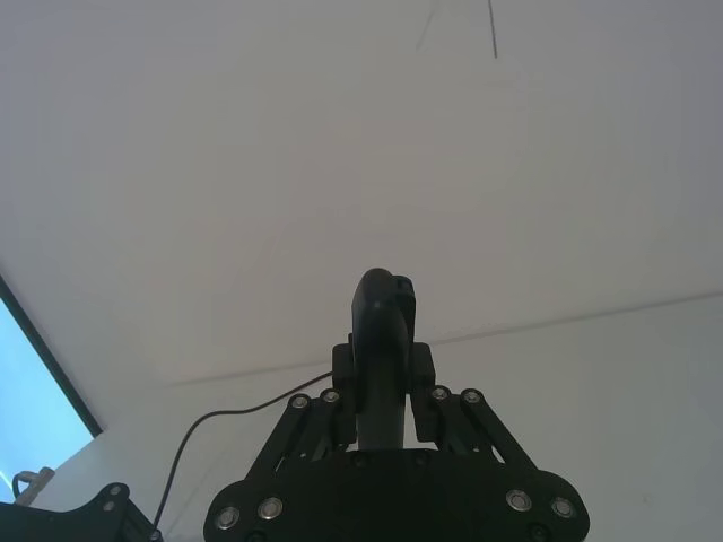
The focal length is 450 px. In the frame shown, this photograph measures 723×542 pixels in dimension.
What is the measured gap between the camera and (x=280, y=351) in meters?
0.82

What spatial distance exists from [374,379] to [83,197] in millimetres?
802

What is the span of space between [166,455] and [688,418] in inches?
26.50

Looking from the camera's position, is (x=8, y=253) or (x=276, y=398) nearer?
(x=276, y=398)

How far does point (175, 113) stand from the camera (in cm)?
65.1

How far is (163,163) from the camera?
69.5 centimetres

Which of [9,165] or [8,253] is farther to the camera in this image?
[8,253]

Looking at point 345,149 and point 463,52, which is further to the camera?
point 345,149

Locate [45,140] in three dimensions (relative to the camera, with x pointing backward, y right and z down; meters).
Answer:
(-0.731, -0.529, -0.217)

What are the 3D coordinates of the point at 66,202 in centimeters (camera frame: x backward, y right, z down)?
(-78.1, -52.9, -12.2)

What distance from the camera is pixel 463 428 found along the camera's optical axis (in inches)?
5.39

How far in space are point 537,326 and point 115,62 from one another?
28.74 inches

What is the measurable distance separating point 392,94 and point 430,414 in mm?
499

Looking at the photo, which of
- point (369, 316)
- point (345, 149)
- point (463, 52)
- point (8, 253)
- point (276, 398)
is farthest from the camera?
point (8, 253)

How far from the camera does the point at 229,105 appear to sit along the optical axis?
24.65 inches

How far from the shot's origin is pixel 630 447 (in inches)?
15.55

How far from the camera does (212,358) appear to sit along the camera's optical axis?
87.0 centimetres

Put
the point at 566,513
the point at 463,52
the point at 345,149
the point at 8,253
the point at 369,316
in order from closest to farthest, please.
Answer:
the point at 566,513 → the point at 369,316 → the point at 463,52 → the point at 345,149 → the point at 8,253

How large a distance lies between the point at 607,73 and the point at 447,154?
0.20 m

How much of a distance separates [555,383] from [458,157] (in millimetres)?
303

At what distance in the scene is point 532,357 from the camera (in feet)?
1.85

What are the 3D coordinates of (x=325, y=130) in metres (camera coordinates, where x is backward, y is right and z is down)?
(-0.608, -0.052, -0.193)

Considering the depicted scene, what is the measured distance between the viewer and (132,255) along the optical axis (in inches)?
31.46
